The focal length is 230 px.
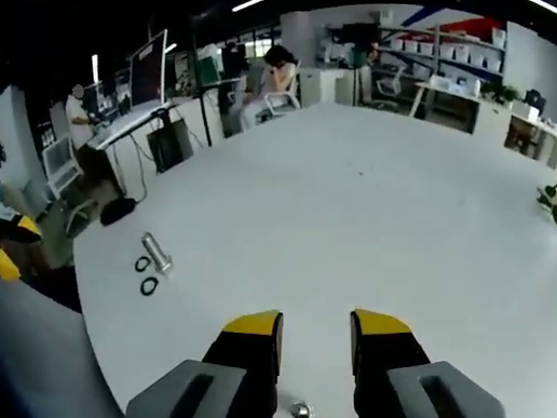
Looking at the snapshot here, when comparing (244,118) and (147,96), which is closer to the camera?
(147,96)

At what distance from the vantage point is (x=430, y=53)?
3200mm

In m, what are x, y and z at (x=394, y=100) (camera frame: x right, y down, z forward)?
(2.270, -2.217, 3.820)

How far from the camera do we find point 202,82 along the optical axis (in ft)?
5.471

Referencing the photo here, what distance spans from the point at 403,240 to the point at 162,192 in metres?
0.527

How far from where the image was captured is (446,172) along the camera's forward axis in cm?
43.1

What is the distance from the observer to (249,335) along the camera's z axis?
8.3 centimetres

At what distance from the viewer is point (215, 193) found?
0.471 meters

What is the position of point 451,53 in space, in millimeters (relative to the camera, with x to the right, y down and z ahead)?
(3370, -3265, 2825)

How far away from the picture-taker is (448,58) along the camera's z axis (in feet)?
9.633

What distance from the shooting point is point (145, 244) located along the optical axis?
282 millimetres

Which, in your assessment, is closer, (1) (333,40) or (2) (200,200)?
(2) (200,200)

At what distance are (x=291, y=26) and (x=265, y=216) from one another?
5.991m

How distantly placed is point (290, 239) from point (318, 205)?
9.1 cm

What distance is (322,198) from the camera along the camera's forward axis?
0.411 m

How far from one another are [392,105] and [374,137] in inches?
161.60

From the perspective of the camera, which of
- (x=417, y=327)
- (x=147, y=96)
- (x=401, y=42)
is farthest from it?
(x=401, y=42)

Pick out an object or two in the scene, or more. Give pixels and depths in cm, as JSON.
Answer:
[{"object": "bolt-like stud", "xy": [155, 254], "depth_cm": 29.5}]
